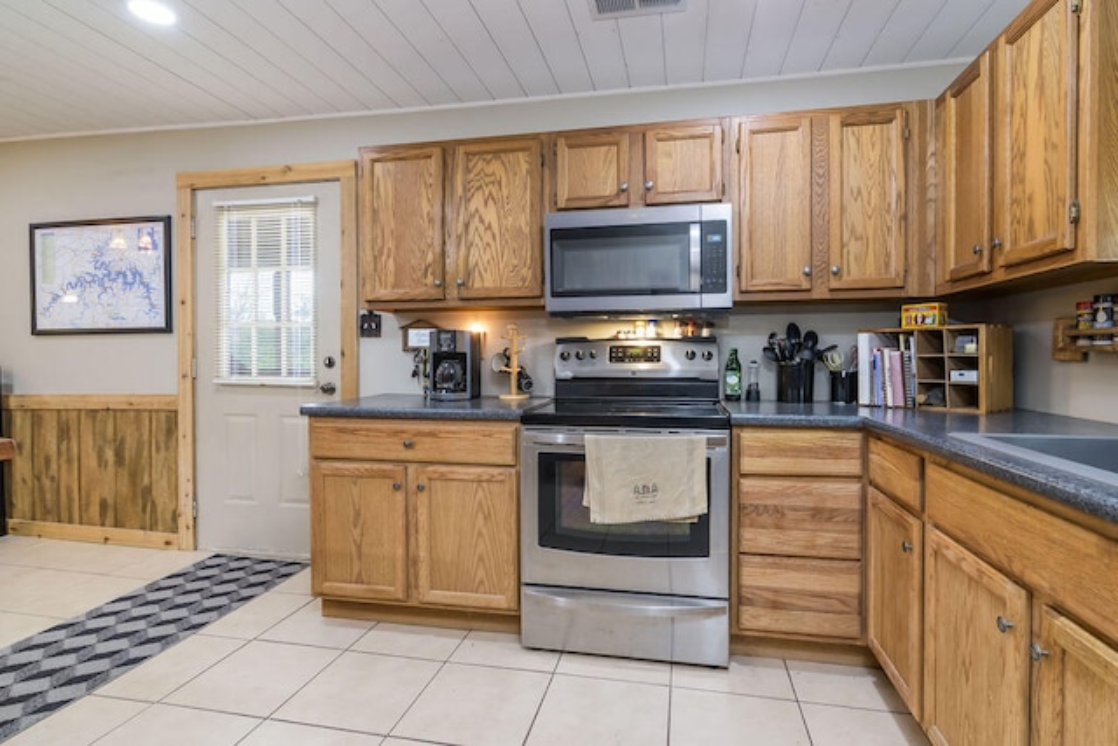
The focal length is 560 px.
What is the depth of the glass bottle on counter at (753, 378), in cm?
260.1
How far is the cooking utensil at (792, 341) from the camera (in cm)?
253.7
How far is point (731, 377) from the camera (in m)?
2.588
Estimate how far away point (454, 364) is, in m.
2.691
